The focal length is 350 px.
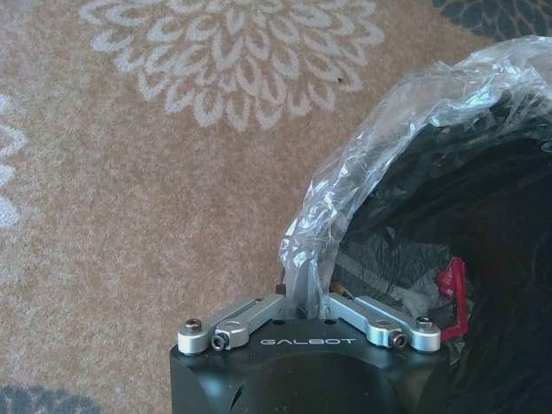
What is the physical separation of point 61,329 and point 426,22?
701 millimetres

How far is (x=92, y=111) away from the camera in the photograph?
0.467 meters

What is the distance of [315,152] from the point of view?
0.500 meters

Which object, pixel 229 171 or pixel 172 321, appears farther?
pixel 229 171

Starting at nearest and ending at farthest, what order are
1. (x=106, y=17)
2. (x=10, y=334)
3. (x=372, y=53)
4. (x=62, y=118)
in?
(x=10, y=334)
(x=62, y=118)
(x=106, y=17)
(x=372, y=53)

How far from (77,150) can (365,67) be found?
435 millimetres

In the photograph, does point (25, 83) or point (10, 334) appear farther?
point (25, 83)

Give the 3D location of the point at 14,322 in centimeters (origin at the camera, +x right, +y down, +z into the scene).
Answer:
(-30.5, 13.5, 40.3)

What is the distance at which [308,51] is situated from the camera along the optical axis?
0.533m

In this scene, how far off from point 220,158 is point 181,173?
0.183ft

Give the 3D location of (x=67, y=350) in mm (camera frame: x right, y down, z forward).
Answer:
(-245, 168, 404)

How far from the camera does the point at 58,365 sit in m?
0.400

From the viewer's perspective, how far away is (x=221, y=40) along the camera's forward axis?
1.695 ft

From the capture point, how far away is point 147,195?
0.455m

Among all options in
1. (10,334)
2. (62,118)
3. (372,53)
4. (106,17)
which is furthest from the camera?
(372,53)

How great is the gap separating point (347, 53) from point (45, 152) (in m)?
0.454

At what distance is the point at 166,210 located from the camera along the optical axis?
454 mm

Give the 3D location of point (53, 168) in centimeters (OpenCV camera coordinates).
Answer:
(-28.6, -4.9, 44.5)

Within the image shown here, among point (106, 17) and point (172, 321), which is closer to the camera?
point (172, 321)

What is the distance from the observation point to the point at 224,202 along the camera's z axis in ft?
1.532

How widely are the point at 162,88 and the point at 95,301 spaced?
0.296 metres

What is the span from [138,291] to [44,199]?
16.7 centimetres

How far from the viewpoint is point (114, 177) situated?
45.3cm
